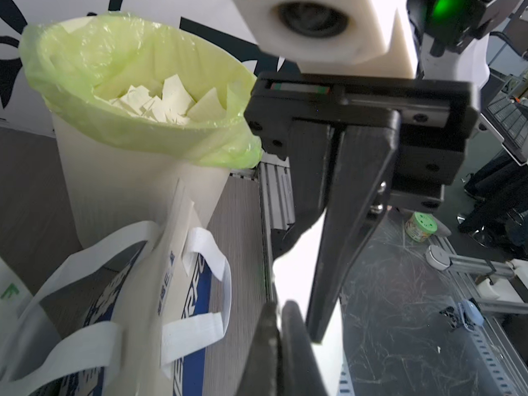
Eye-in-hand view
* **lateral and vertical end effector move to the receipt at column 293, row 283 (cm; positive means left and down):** -0.6, -0.8
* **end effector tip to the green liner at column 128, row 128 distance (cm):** 23.9
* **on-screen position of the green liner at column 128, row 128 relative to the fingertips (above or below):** above
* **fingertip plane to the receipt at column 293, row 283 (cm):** 0.7
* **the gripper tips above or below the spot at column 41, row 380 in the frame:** above
